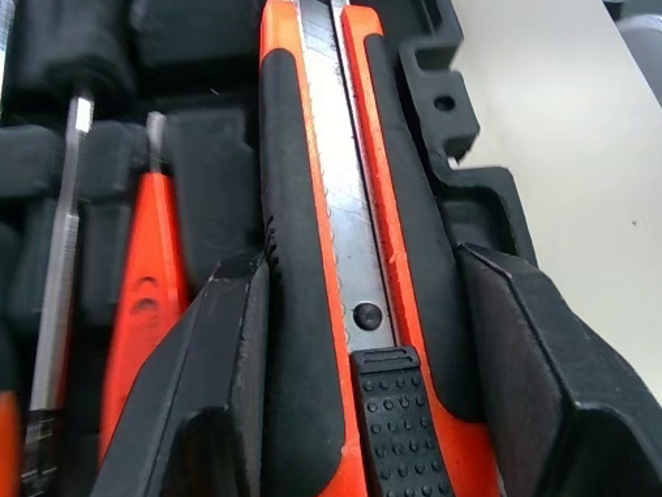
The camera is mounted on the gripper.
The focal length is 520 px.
[request] If I'm looking through this camera, how far away is the spot at pixel [404, 41] in centimetres? Just the number.
[reply] 13.5
[request] If I'm looking through this camera, how far away is the spot at pixel [360, 281] in centimetres? Just the number.
[reply] 9.4
[request] If I'm looking through this camera, how far away is the spot at pixel [504, 95] in centimetres? Just the number.
[reply] 15.4
[request] If I'm looking through this camera, how far away is the spot at pixel [524, 221] in centimetres? Just the number.
[reply] 11.0
[request] If I'm looking through this camera, how far away is the spot at pixel [415, 97] in centimetres? Just the number.
[reply] 12.1
[request] If I'm looking through this camera, how far away is the spot at pixel [502, 418] in centimetres? Just the number.
[reply] 7.4
[request] Depth reading at the spot at pixel [308, 320] in centimetres? Just the number.
[reply] 8.9
